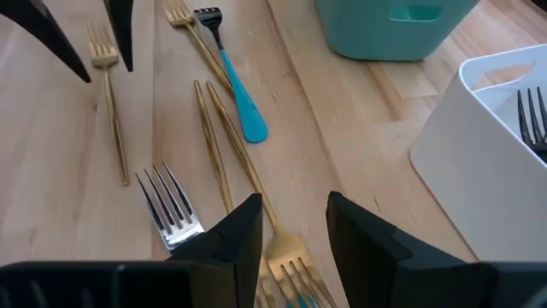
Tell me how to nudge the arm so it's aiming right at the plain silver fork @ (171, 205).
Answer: 8.1 cm to the left and 4.4 cm down.
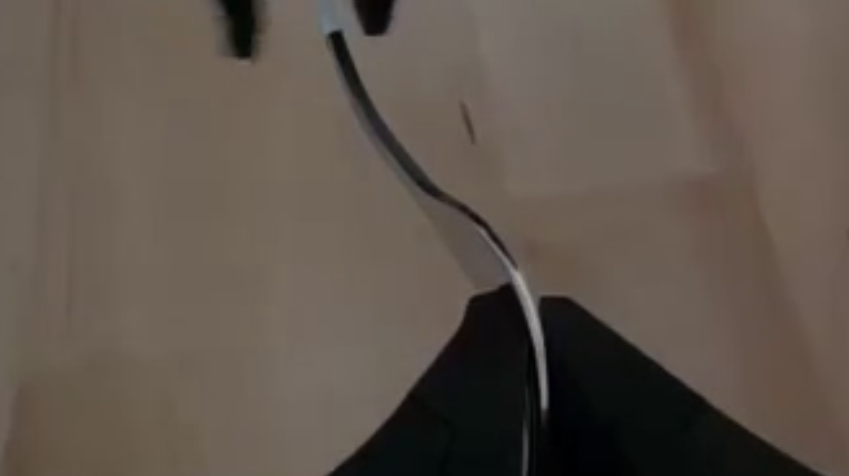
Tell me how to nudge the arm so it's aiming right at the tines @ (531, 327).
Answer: 0.2 cm to the left and 0.9 cm up.
